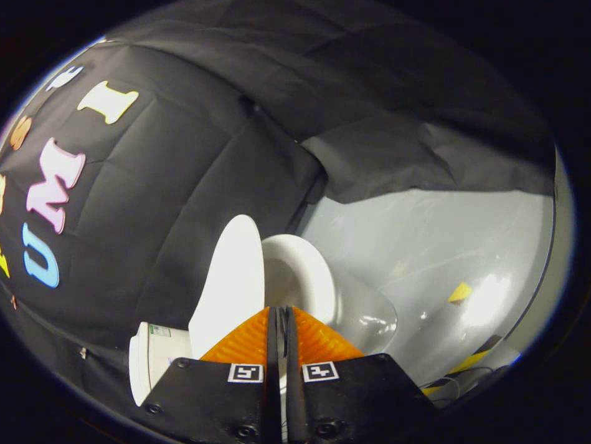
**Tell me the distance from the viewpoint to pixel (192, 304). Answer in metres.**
0.721

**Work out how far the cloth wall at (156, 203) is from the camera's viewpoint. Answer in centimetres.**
56.5

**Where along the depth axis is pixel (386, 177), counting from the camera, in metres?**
0.696

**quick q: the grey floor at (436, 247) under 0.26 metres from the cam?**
nope

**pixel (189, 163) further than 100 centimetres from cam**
nope

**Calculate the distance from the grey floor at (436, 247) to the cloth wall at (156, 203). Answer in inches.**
34.9

